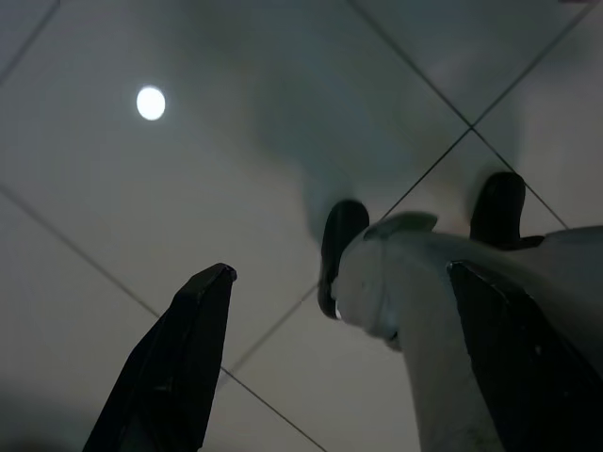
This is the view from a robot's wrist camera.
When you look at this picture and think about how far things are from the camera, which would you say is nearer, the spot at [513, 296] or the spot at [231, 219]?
The spot at [513, 296]

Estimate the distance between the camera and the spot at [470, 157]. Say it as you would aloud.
Sixty-three centimetres

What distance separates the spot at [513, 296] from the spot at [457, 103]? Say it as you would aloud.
Sixty centimetres

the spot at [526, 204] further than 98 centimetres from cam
No

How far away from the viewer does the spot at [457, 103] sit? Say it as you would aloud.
Sixty-one centimetres

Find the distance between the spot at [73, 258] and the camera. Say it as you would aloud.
Sixty-four centimetres

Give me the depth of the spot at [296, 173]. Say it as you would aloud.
Sixty-two centimetres

